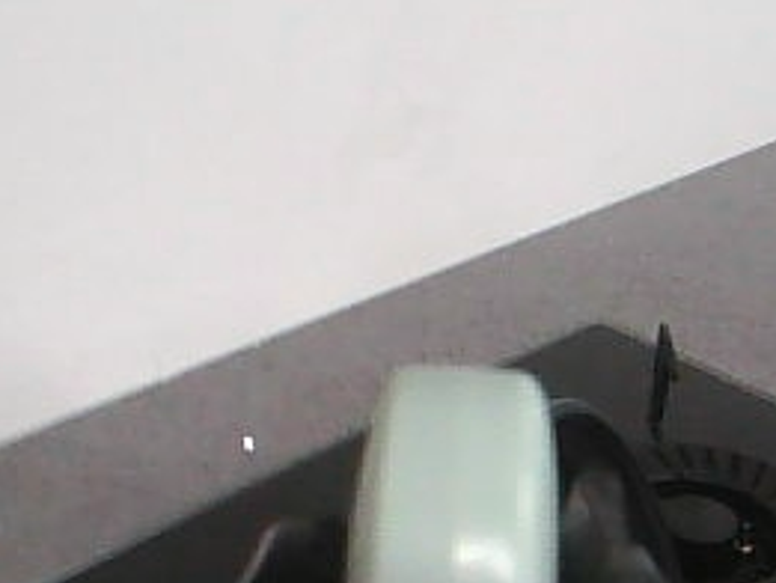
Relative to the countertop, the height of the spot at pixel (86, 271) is 3.0 inches.
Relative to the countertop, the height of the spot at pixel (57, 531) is 0.0 inches.
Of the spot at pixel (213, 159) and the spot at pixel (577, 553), the spot at pixel (577, 553) is higher.
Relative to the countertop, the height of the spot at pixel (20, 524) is 0.0 inches.
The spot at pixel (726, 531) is 1.5 inches above the countertop.
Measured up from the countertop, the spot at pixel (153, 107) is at 5.7 inches.
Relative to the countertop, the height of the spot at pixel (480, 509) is 11.3 inches.
